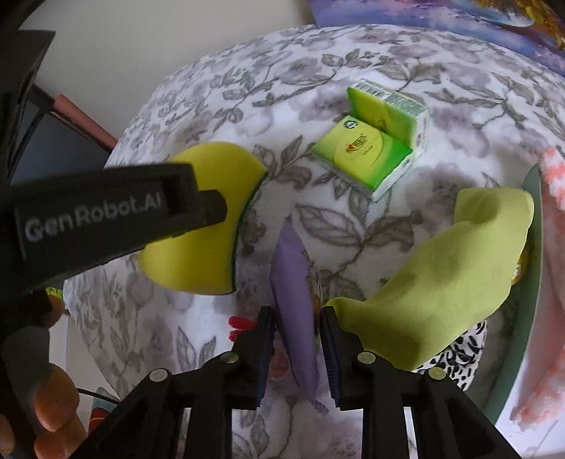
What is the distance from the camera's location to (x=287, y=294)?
0.334ft

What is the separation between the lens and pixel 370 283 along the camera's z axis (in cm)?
14.6

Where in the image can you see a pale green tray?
(534, 262)

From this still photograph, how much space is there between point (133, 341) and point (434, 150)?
36.8 cm

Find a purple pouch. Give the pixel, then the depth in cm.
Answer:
(293, 280), 10.4 cm

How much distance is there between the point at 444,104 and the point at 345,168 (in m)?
0.139

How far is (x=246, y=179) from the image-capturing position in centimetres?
14.1

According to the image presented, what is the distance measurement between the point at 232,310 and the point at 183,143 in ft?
0.826

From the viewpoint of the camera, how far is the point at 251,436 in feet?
0.433

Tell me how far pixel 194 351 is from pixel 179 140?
290 millimetres

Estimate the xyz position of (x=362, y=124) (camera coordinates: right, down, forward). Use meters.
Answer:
(0.062, -0.085, 0.167)

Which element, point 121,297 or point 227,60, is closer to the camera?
point 121,297

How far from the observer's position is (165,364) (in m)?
0.189

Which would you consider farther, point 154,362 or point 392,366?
point 154,362

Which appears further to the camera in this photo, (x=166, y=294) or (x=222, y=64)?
(x=222, y=64)

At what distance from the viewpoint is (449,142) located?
0.153m

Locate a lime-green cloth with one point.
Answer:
(442, 280)

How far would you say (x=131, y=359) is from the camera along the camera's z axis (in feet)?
0.699

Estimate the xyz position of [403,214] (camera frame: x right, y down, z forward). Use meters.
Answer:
(0.086, -0.012, 0.153)

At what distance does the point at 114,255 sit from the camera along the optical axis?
0.041 metres
